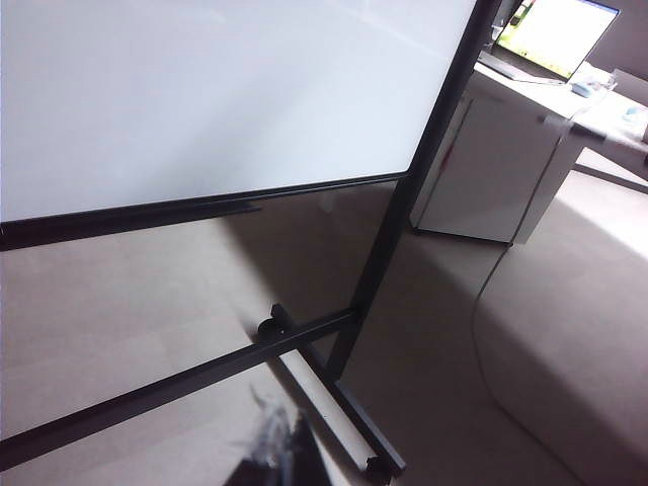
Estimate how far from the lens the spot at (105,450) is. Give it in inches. Somewhere near 38.3 in.
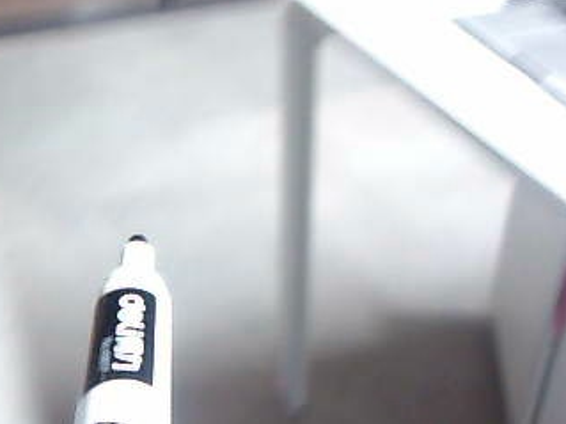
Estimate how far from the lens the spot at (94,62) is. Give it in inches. Somewhere near 112.2 in.
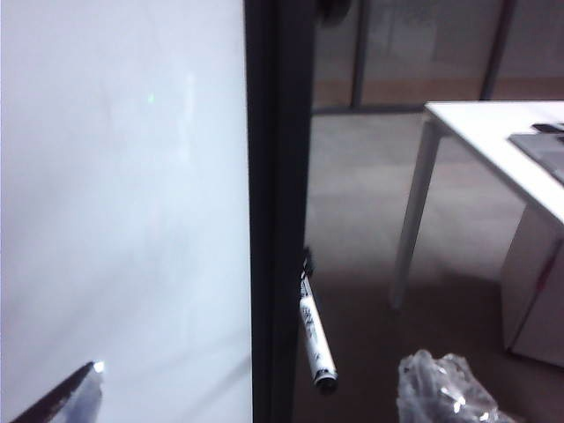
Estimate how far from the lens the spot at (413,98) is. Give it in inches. Somewhere near 117.0 in.
